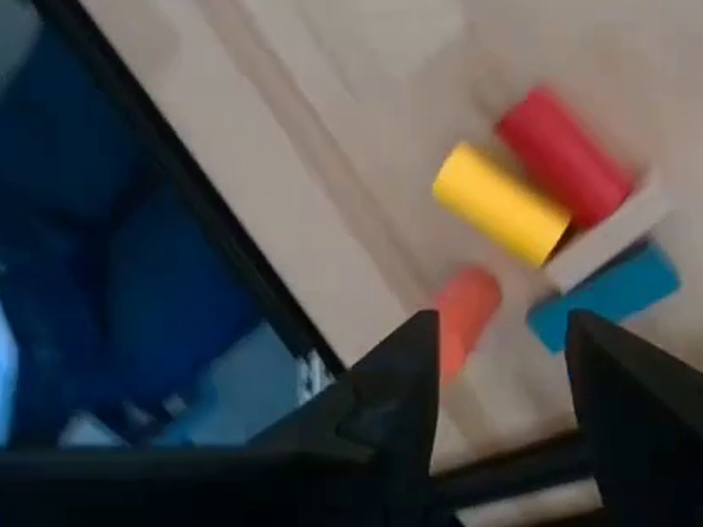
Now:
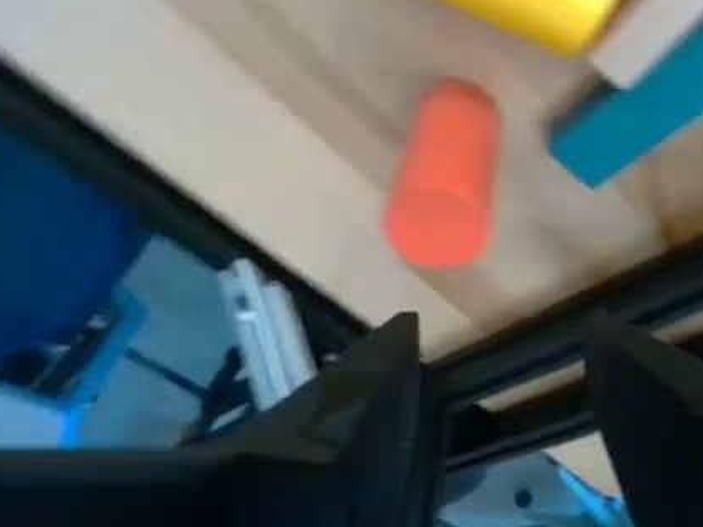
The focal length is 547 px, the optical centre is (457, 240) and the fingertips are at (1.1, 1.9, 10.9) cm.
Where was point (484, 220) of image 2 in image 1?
[471, 358]
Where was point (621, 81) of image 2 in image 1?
[565, 290]
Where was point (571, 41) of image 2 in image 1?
[535, 260]
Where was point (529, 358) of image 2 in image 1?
[503, 481]
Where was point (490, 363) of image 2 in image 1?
[476, 480]
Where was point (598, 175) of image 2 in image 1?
[559, 344]
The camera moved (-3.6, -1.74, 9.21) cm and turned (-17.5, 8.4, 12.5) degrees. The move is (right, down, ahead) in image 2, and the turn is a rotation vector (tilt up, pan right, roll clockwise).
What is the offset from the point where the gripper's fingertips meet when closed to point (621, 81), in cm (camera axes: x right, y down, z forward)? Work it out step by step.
Same point in image 1: (565, 290)
Lens distortion: small
Without the rotation = (565, 290) rotated by (17.5, -8.4, -12.5) degrees = (475, 106)
Shift in x = 475 - 621 = -146 px
Pixels from centre = 475 - 457 = 18 px
Depth = (focal length * move right - pixels from centre * move ahead) / shift = (547 * (-3.6) - 18 * 9.21) / (-146) = (-1969.2 - 165.78) / (-146) = -2134.98 / (-146) = 14.6 cm
Right of the camera = (x - centre x) * depth / focal length = (621 - 457) * 14.6 / 547 = 4.4 cm
Down from the camera = (y - centre y) * depth / focal length = (81 - 240) * 14.6 / 547 = -4.2 cm
Offset = (right, down, depth) - fingertips = (4.4, -4.2, 14.6) - (1.1, 1.9, 10.9) = (3.3, -6.1, 3.7) cm
Between the fingers? no
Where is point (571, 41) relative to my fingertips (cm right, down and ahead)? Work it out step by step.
Same point in image 1: (535, 260)
Lens distortion: small
Without the rotation = (535, 260) rotated by (17.5, -8.4, -12.5) degrees = (440, 82)
Shift in x = 440 - 571 = -131 px
Pixels from centre = 440 - 457 = -17 px
Depth = (focal length * move right - pixels from centre * move ahead) / shift = (547 * (-3.6) - (-17) * 9.21) / (-131) = (-1969.2 - (-156.57)) / (-131) = -1812.63 / (-131) = 13.8 cm
Right of the camera = (x - centre x) * depth / focal length = (571 - 457) * 13.8 / 547 = 2.9 cm
Down from the camera = (y - centre y) * depth / focal length = (41 - 240) * 13.8 / 547 = -5.0 cm
Offset = (right, down, depth) - fingertips = (2.9, -5.0, 13.8) - (1.1, 1.9, 10.9) = (1.8, -6.9, 2.9) cm
Between the fingers? no
